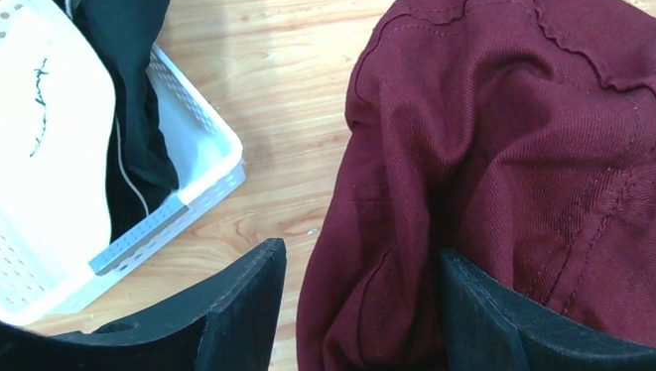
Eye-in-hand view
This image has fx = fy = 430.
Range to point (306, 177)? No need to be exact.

Somewhere near 43 centimeters.

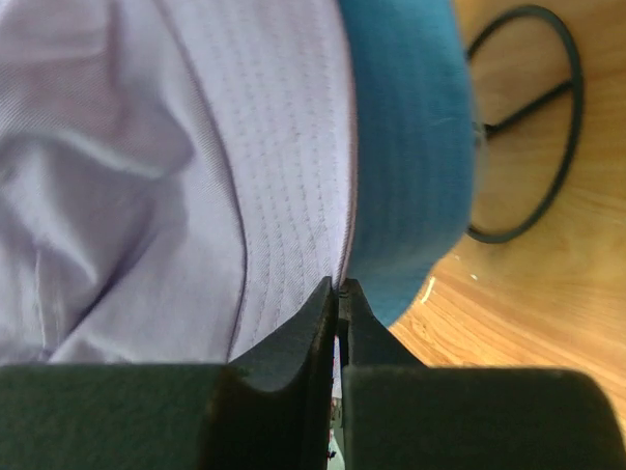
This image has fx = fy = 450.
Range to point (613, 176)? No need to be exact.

Somewhere near 18 centimeters.

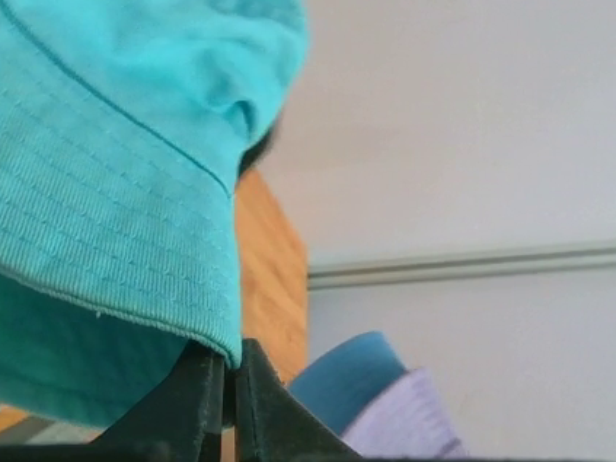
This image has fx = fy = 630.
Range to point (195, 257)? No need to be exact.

Somewhere near 12 centimeters.

